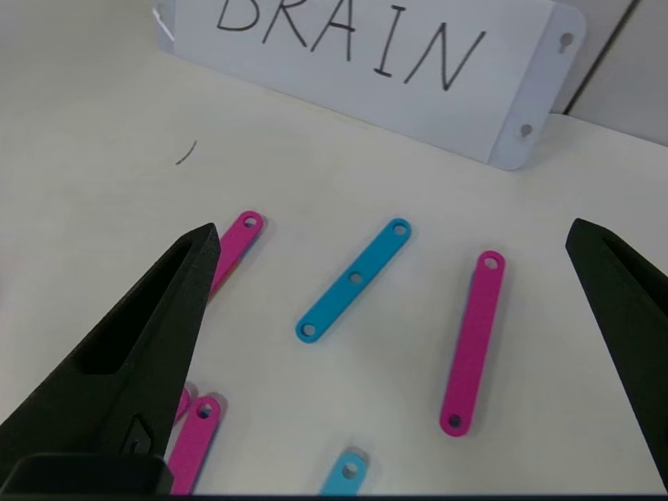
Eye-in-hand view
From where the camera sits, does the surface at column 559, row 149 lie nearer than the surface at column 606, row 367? No.
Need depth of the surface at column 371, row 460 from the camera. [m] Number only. 0.290
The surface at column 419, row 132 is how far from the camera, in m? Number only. 0.378
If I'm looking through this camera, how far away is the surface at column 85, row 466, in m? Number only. 0.063
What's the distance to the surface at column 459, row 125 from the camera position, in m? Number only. 0.364
